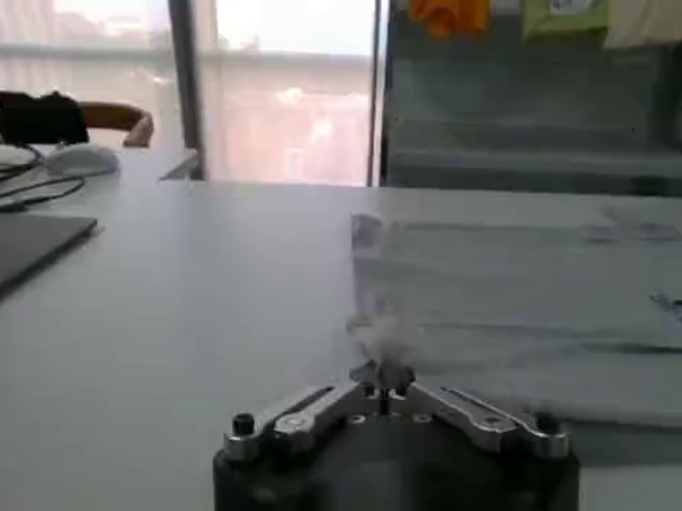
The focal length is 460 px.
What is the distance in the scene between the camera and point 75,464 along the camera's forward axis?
22.6cm

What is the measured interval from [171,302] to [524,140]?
1217 millimetres

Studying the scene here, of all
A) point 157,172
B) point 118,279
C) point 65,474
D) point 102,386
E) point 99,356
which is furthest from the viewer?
point 157,172

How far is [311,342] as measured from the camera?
1.057 feet

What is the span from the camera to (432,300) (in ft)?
1.225

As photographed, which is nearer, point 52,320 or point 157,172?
point 52,320

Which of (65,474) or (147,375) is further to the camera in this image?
(147,375)

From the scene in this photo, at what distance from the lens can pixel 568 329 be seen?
33.7 cm

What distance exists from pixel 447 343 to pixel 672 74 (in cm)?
157.1

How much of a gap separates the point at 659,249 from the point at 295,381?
1.406ft

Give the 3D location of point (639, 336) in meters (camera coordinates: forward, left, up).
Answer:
(0.331, -0.222, -0.060)

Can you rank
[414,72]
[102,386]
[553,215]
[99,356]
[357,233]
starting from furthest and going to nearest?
[414,72]
[553,215]
[357,233]
[99,356]
[102,386]

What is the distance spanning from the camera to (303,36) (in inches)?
63.49

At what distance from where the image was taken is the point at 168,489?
21.4cm

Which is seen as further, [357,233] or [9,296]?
[357,233]

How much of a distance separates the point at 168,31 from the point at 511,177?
1.311 metres

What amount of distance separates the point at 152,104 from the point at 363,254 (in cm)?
161.7

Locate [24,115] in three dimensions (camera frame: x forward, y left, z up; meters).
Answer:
(1.473, 1.002, 0.442)

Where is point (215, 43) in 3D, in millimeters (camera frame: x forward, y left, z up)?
(1650, 445, 755)

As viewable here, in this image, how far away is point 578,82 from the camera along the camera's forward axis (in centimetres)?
143.1

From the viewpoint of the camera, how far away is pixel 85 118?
5.359 ft

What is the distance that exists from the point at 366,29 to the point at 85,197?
1285 mm

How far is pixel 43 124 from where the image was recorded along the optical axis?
150.5 centimetres
